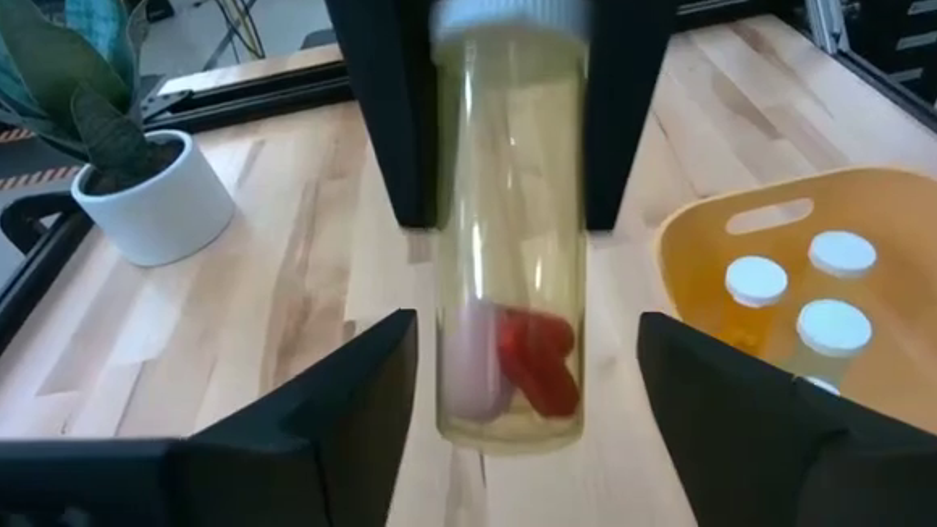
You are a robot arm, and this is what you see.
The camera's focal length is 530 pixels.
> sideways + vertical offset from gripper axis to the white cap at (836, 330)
5.4in to the right, 2.2in down.
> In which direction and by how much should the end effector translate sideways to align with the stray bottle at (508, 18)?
0.3in to the left.
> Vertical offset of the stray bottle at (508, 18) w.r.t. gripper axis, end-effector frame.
2.3in up.
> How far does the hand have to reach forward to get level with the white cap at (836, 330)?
3.8in.
